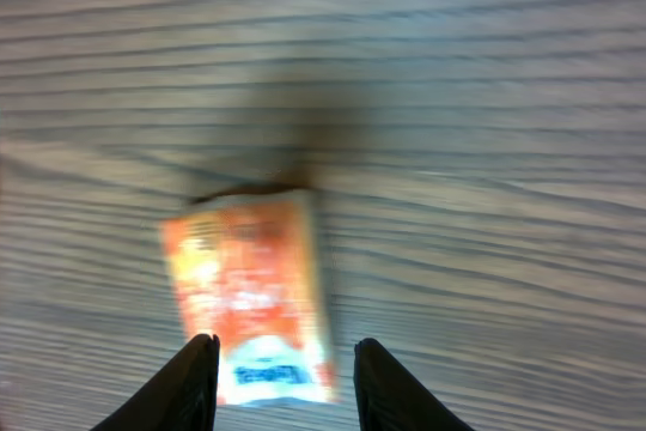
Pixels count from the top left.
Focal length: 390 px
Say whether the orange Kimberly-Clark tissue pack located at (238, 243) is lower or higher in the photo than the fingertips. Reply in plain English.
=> In the photo, the orange Kimberly-Clark tissue pack located at (238, 243) appears higher than the fingertips.
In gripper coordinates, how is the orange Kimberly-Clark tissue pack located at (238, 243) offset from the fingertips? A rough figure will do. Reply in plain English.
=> About 2 cm to the left, 1 cm up and 4 cm forward.
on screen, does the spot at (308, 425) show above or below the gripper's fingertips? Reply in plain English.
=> The spot at (308, 425) appears below the gripper's fingertips in the image.
